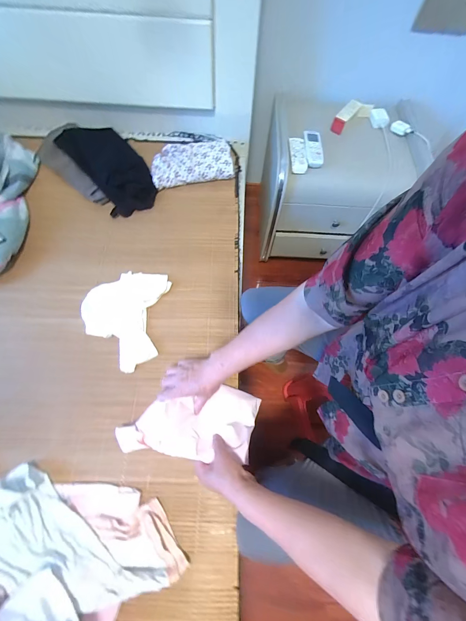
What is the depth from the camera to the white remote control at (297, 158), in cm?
82.1
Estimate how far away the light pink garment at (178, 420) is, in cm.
51.1
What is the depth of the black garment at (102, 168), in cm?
80.9
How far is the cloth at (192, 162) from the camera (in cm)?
81.5
